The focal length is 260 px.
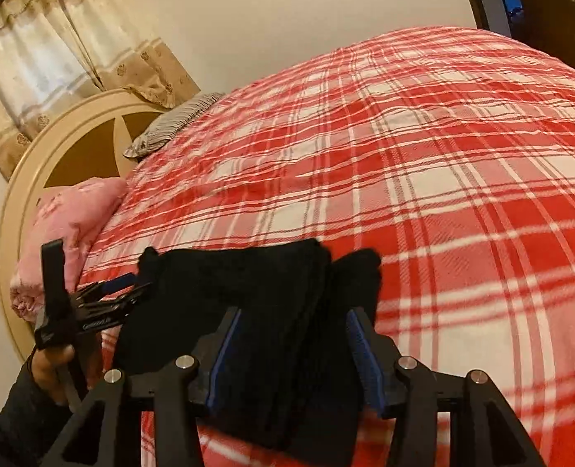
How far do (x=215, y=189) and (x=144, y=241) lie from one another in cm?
18.7

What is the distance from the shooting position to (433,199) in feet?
0.644

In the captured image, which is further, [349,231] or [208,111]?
[208,111]

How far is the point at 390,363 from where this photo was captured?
0.071 m

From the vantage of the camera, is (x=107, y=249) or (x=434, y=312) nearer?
(x=434, y=312)

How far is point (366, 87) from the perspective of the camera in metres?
0.469

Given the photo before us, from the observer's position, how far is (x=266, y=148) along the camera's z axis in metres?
0.465

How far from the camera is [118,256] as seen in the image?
48.6 centimetres

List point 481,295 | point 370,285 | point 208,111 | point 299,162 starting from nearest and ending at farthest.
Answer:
point 481,295
point 370,285
point 299,162
point 208,111

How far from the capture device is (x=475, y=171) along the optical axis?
19.0 centimetres

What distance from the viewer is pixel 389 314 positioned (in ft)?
0.490

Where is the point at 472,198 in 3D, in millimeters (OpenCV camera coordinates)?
(155, -31, 170)

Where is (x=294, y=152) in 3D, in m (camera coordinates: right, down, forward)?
(0.010, -0.134, 0.406)

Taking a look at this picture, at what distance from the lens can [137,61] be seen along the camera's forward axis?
1185 millimetres

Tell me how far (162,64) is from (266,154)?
1.623m

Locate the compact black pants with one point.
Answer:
(275,334)

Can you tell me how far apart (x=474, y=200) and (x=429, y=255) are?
0.069 m

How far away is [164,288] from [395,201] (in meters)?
0.257
